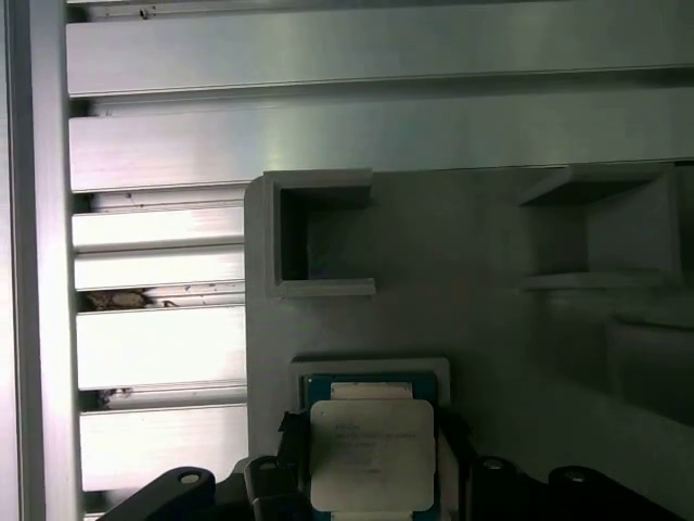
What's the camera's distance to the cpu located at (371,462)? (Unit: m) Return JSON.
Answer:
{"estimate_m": 0.142}
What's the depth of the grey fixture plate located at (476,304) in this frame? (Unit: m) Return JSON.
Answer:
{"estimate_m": 0.167}
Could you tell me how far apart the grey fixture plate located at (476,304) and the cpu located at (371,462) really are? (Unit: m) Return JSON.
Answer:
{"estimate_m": 0.070}
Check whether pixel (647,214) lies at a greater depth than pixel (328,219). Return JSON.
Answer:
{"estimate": false}
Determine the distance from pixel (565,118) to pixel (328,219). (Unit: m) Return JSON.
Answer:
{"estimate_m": 0.107}
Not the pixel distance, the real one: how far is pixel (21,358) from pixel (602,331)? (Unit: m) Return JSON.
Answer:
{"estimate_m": 0.232}
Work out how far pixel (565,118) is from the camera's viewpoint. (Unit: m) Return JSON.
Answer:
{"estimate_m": 0.176}
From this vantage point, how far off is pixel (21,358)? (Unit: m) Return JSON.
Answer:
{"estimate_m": 0.170}
